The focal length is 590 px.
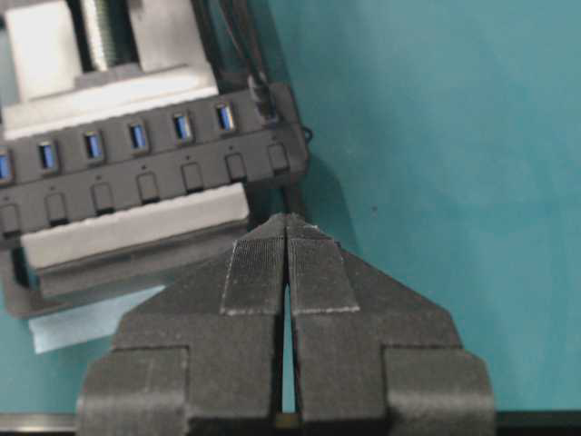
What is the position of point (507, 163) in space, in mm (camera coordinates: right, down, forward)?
(127, -36, 339)

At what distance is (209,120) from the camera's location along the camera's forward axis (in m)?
0.28

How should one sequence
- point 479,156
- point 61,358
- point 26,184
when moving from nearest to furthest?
point 26,184 < point 61,358 < point 479,156

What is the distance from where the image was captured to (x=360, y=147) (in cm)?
33.8

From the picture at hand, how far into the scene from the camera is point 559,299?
0.32 m

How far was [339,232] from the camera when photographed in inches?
12.83

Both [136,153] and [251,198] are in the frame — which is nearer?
[136,153]

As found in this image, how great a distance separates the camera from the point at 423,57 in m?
0.35

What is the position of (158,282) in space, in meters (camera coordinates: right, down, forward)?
(-0.064, 0.028, 0.296)

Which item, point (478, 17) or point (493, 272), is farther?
point (478, 17)

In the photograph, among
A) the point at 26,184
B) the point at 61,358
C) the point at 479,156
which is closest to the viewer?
the point at 26,184

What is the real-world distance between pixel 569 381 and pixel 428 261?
97 mm

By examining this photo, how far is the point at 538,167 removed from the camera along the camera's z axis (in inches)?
13.35

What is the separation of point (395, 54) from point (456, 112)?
0.05 meters

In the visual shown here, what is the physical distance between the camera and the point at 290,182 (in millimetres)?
291

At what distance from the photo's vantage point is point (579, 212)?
1.096ft

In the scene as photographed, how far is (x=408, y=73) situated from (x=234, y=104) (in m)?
0.12

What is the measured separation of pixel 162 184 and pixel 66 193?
1.70 inches

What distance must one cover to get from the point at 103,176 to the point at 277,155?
8.0 cm

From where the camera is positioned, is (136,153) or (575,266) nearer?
(136,153)

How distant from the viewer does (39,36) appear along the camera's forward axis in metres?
0.31

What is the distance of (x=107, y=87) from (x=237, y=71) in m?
0.09

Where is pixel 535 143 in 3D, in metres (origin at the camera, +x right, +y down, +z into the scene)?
(0.145, -0.048, 0.342)
